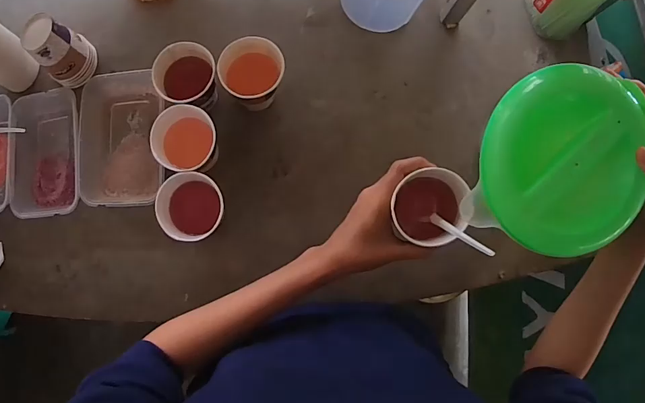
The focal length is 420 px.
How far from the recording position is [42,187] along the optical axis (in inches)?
19.24

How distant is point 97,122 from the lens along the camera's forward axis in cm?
49.3

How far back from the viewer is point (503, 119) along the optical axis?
0.301 m

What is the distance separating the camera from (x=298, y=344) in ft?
1.178

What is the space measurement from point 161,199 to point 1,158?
12.29 inches

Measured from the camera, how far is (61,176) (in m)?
0.491

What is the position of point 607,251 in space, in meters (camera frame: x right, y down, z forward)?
(0.281, 0.061, 0.340)

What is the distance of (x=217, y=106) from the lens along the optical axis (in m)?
0.525

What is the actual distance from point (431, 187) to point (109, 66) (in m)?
0.473

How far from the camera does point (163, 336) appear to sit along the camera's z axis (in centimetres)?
35.2

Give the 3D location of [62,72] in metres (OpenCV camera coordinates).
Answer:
(-0.355, -0.163, 0.463)

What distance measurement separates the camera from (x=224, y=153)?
1.713ft

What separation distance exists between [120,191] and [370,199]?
330 mm

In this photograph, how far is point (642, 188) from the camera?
0.266 m

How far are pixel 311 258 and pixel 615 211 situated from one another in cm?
26.9

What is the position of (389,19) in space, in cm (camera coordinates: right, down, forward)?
(9.1, -23.9, 51.0)
